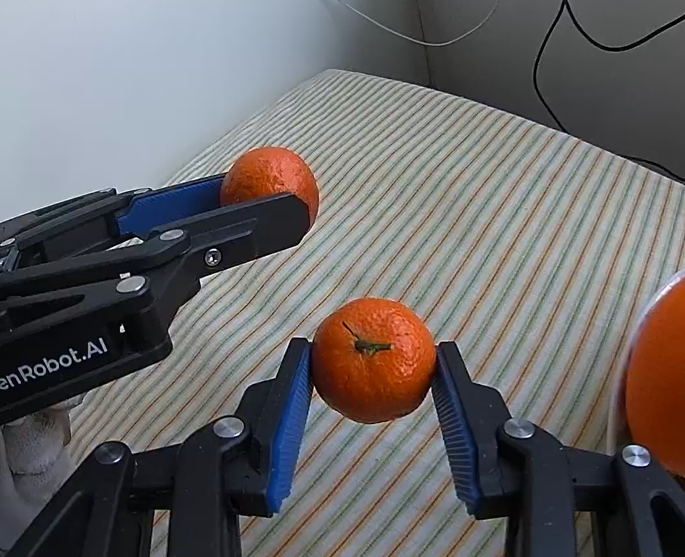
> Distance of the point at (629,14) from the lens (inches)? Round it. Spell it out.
Ten inches.
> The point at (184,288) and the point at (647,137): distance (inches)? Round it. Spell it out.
Twenty inches.
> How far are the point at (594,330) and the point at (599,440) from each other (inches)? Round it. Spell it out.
Two inches.
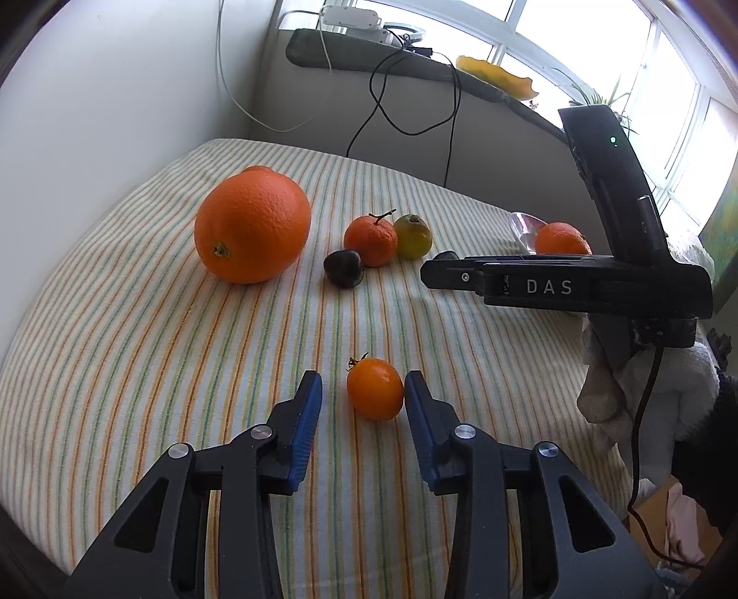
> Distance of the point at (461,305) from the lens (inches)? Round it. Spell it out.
Eight inches.
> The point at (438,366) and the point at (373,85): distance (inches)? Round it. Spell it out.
Twenty inches.
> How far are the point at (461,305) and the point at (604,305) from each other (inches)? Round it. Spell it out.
Five inches.
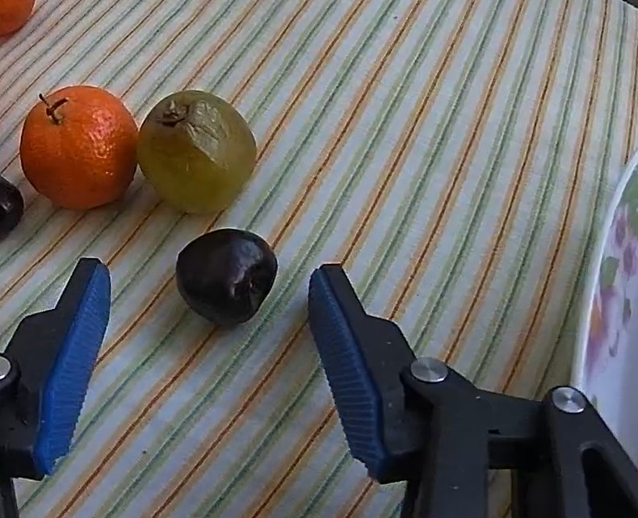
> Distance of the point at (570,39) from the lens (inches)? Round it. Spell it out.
Seven inches.
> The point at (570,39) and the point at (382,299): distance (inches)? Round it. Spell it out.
Five inches.
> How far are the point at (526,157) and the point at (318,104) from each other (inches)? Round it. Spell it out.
Three inches.
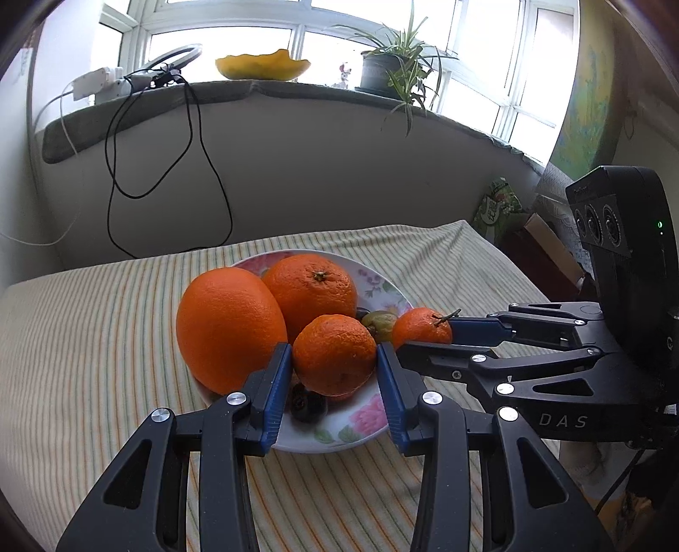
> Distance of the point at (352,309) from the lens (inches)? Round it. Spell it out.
Seven inches.
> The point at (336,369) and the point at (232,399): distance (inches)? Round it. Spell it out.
Two inches.
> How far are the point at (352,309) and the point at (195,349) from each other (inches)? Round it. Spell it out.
Four inches.
